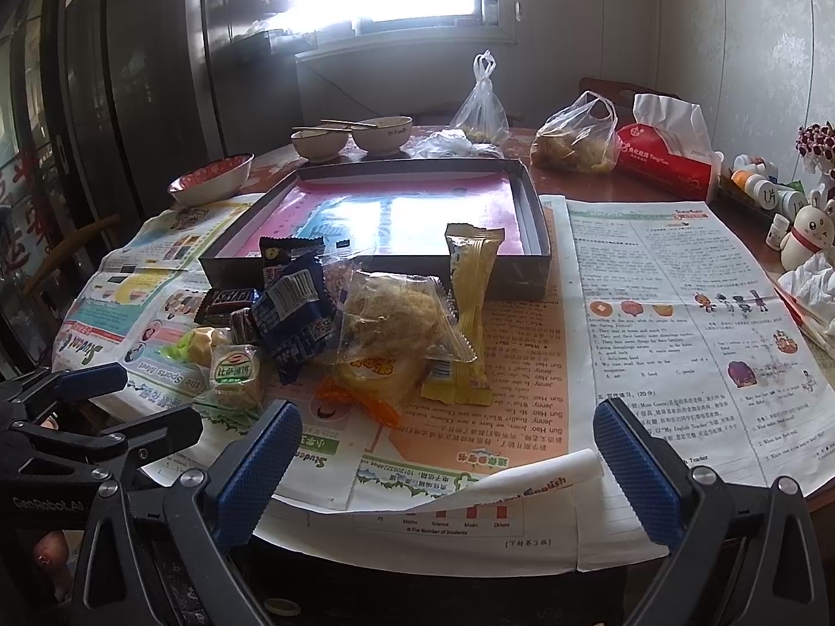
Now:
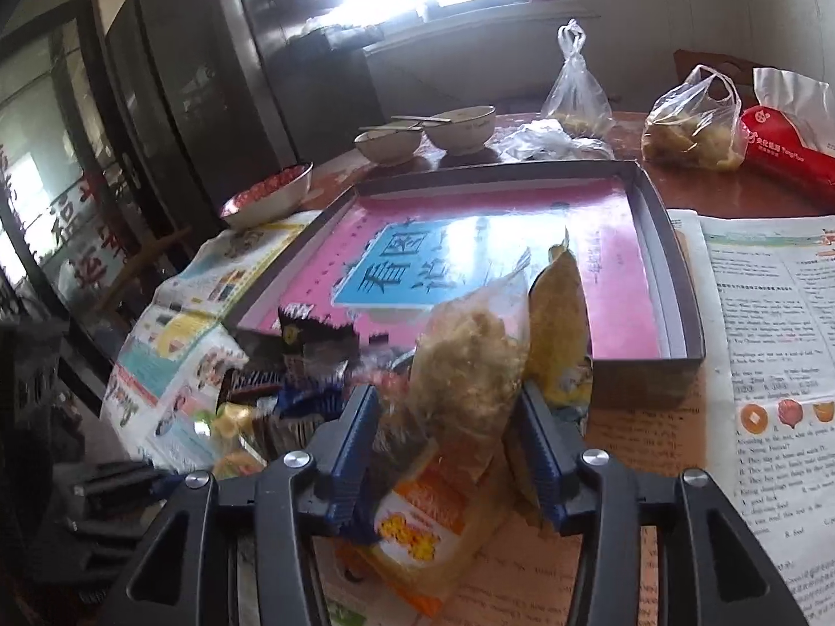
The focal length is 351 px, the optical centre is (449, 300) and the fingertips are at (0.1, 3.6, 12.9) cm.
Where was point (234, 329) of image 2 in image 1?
[212, 260]
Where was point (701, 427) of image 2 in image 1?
[560, 311]
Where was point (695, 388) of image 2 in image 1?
[554, 291]
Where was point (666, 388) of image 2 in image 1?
[529, 280]
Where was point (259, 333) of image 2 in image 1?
[237, 260]
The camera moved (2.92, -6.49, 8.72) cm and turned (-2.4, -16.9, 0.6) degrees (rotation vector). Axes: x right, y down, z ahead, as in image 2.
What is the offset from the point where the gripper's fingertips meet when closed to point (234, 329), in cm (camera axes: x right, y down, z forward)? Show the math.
Same point in image 1: (212, 260)
Lens distortion: too large to triangulate
Estimated depth ≈ 21.8 cm
Right of the camera ≈ -15.5 cm
Down from the camera ≈ 2.1 cm
From the fingertips = (right, down, depth) - fingertips = (-15.5, 2.1, 21.8) - (0.1, 3.6, 12.9) = (-15.6, -1.5, 8.9) cm
Between the fingers? no
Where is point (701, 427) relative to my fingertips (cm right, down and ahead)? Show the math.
Same point in image 1: (560, 311)
Lens distortion: too large to triangulate
Estimated depth ≈ 13.0 cm
Right of the camera ≈ 12.3 cm
Down from the camera ≈ 6.2 cm
From the fingertips = (right, down, depth) - fingertips = (12.3, 6.2, 13.0) - (0.1, 3.6, 12.9) = (12.2, 2.6, 0.1) cm
Between the fingers? no
